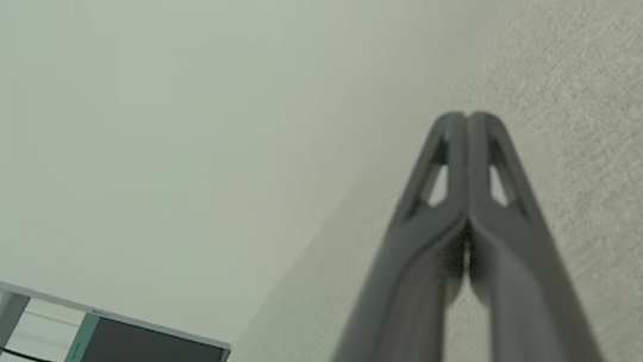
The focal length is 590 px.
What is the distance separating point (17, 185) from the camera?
3.387 ft

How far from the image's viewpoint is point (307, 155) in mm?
910

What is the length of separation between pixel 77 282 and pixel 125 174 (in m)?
0.306

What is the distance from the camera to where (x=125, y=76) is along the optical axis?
0.854 m

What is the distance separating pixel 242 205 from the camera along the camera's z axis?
1.002 metres

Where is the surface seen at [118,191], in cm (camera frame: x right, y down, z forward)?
(-30.2, 1.0, 101.4)

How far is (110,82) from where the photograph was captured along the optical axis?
0.866 meters

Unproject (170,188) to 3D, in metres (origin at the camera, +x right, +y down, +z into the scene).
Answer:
(-0.223, 0.007, 0.994)

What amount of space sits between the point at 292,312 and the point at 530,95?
357 mm

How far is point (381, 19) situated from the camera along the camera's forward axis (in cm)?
73.3

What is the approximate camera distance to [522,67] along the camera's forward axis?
30.2cm

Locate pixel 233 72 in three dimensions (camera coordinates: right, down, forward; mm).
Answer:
(-114, -147, 824)

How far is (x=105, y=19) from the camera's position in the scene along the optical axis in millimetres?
797

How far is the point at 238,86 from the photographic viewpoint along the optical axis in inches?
32.99

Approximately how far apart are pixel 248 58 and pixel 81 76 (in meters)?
0.226
